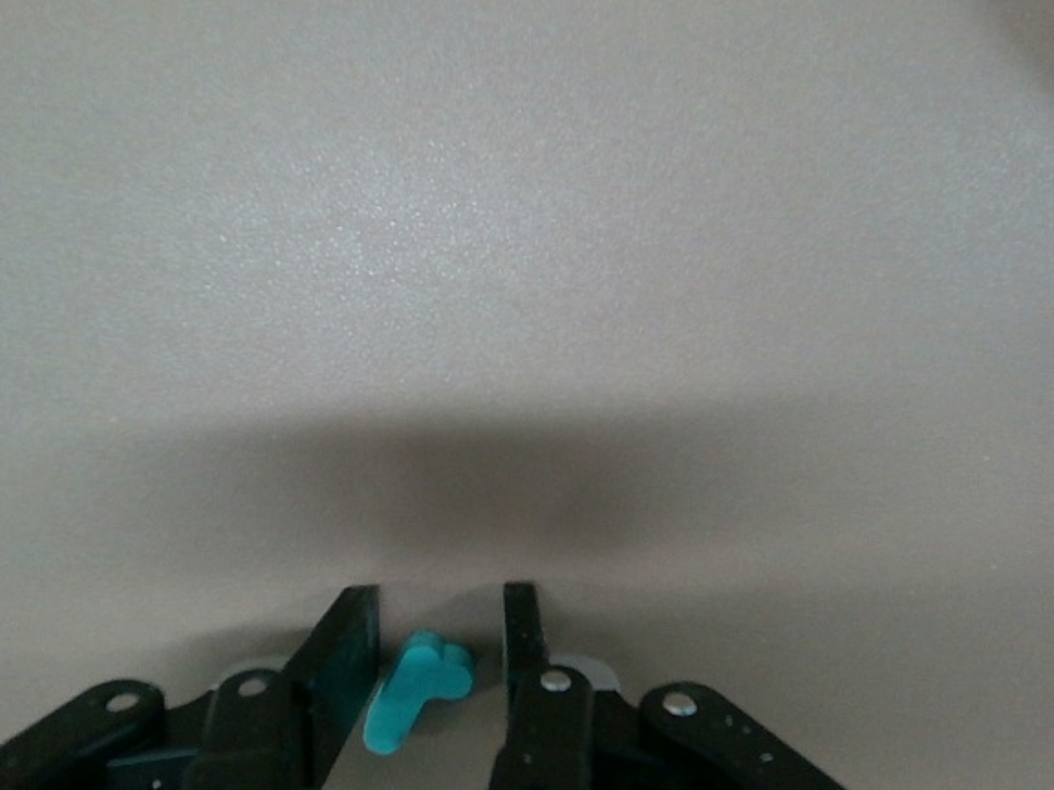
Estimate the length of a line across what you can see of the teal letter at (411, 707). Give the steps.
Physical span ~ 2.7 cm
Edge pixels: (382, 754), (453, 644)
Apparent span = sqrt((453 - 382)**2 + (754 - 644)**2) = 131 px
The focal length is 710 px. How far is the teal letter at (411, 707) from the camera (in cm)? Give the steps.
Distance from the camera = focal length * physical span / apparent span = 710 * 2.7 / 131 = 14.6 cm
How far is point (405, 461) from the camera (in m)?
0.15
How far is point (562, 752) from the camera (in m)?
0.09
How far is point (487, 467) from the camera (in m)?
0.16
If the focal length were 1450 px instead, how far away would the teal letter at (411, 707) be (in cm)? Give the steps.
Distance from the camera = focal length * physical span / apparent span = 1450 * 2.7 / 131 = 29.9 cm
